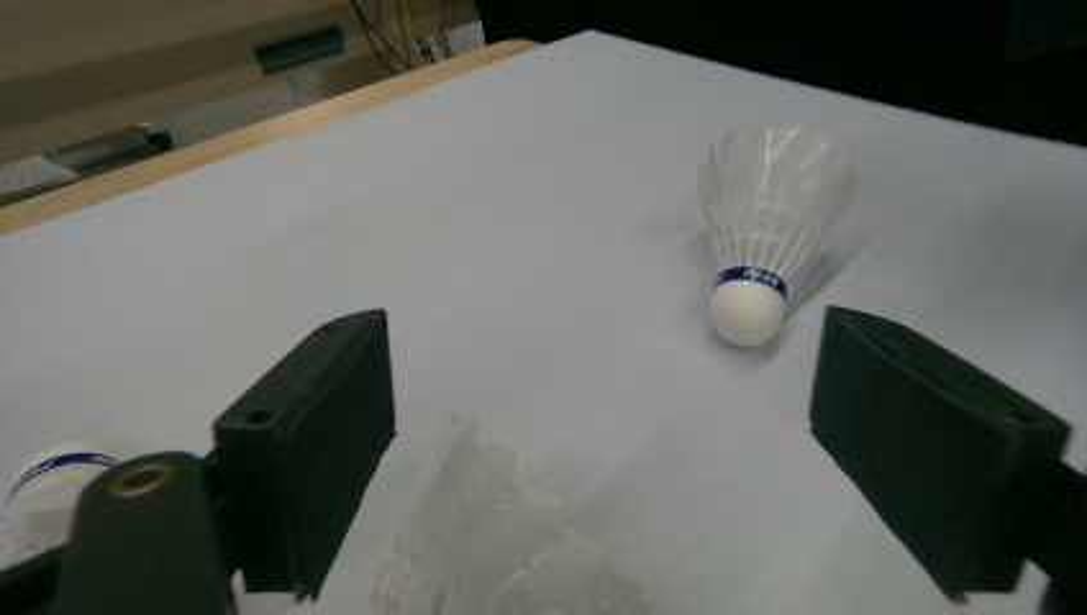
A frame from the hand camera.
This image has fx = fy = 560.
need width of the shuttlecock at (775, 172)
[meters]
0.049 m.
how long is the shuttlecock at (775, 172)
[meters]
0.074 m.
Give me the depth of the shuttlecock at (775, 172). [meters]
0.206 m.
